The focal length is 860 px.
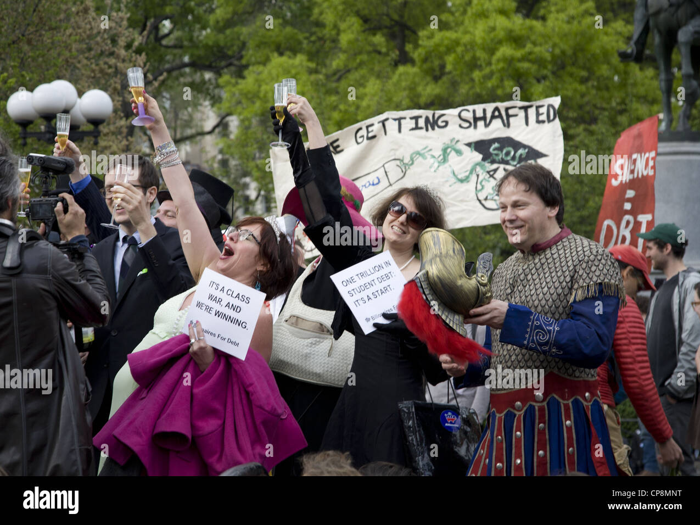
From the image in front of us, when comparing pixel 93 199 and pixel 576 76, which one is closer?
pixel 93 199

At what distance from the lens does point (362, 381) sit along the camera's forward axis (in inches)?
150

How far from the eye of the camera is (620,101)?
1787cm

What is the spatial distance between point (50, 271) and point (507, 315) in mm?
1701

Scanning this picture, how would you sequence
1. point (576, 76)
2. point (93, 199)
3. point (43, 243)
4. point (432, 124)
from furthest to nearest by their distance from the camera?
point (576, 76) → point (432, 124) → point (93, 199) → point (43, 243)

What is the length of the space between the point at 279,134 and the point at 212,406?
1261mm

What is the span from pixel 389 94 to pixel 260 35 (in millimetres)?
4612

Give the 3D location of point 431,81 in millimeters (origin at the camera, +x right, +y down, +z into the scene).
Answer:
(1677, -3708, 17620)

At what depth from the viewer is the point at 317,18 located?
68.4 ft

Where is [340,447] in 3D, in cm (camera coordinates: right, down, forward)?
(-4, 82, 380)

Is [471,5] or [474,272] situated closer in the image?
[474,272]

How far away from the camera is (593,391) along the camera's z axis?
10.8ft

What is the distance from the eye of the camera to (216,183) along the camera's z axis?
5374 mm

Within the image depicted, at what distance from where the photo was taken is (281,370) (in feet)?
14.0

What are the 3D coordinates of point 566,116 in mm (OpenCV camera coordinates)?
(4453, -2993, 17643)

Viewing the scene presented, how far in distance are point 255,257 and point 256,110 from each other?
14119mm

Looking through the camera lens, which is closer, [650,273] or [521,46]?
[650,273]

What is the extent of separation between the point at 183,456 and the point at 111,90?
35.8 ft

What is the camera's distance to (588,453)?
3218 millimetres

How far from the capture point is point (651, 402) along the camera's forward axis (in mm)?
4094

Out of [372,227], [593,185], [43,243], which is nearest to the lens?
[43,243]

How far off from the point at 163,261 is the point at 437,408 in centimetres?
151

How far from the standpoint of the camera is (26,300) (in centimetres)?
319
